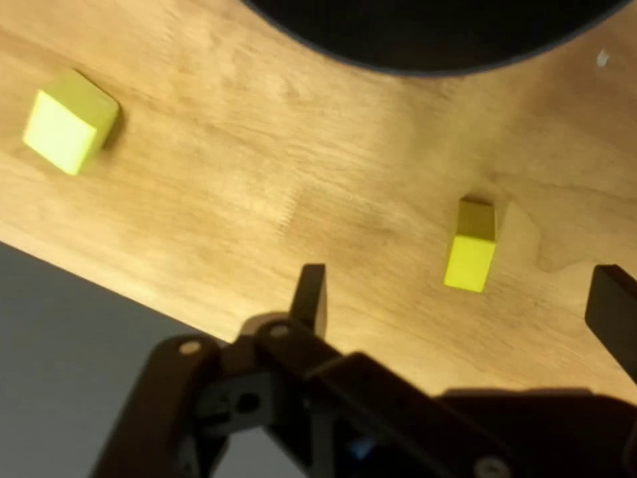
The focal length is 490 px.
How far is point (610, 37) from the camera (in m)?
0.20
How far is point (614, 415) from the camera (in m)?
0.09
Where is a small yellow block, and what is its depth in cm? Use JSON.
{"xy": [73, 113], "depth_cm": 22.9}
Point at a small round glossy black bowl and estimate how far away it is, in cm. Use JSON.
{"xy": [421, 37], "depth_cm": 16.8}
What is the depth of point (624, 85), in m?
0.20
